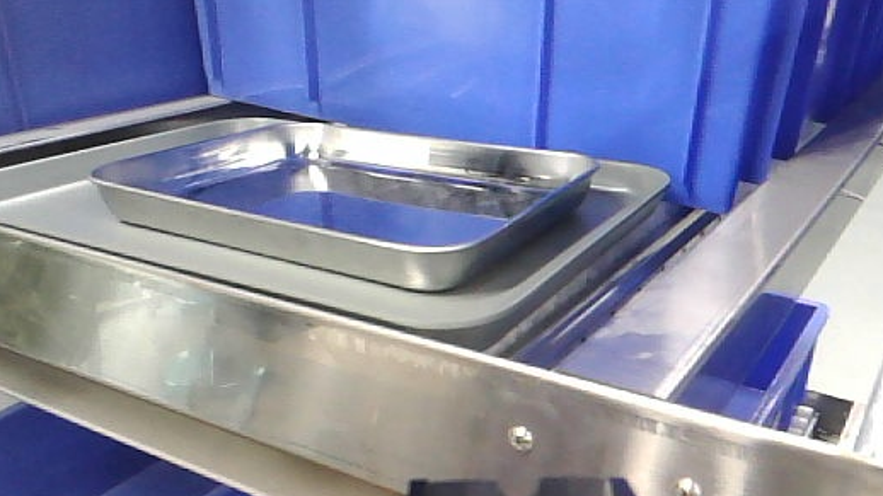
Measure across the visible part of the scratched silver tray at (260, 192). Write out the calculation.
Actual size ≈ 24.2 cm
Edges: (94, 172), (546, 228)
Apparent size = √((546 − 94)² + (228 − 172)²) = 455 px
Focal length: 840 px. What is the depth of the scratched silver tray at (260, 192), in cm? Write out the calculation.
Depth = focal length × actual size / apparent size = 840 × 24.2 / 455 = 44.7 cm
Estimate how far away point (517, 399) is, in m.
0.266
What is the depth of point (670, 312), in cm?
30.5
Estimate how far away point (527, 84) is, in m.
0.521
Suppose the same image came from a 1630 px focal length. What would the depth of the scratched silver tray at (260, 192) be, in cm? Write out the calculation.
Depth = focal length × actual size / apparent size = 1630 × 24.2 / 455 = 86.7 cm
